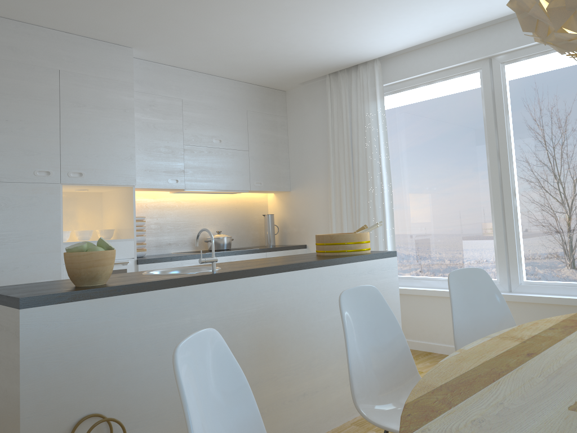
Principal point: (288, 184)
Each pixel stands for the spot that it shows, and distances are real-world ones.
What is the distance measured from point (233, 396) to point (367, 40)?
3540mm

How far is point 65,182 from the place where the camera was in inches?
144

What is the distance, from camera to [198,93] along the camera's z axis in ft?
15.9

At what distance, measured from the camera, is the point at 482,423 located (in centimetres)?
103

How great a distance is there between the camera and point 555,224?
3.77 meters

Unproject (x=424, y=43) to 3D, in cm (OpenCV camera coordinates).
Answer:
(122, -127, 448)

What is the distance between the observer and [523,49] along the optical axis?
3937mm

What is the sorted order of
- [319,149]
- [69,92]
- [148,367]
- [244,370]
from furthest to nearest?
[319,149] → [69,92] → [244,370] → [148,367]

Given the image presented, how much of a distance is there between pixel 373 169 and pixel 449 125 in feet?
2.60

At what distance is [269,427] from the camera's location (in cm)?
249

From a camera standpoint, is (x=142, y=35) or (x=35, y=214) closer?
(x=35, y=214)

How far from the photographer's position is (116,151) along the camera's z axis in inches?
157

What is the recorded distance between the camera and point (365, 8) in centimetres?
363

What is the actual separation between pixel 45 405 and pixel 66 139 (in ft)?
7.77

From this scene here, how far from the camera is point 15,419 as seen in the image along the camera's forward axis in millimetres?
1747

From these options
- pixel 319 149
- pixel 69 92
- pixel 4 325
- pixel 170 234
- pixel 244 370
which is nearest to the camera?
pixel 4 325

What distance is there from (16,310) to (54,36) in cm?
260

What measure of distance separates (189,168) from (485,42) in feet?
9.22

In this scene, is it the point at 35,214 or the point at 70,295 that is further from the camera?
the point at 35,214

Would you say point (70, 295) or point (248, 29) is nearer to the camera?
point (70, 295)

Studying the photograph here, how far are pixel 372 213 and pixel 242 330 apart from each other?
8.36ft

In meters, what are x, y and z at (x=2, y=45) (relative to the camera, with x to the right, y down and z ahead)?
(-1.98, -0.96, 3.45)

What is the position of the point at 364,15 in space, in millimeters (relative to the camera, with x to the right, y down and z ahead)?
(573, -1272, 3745)
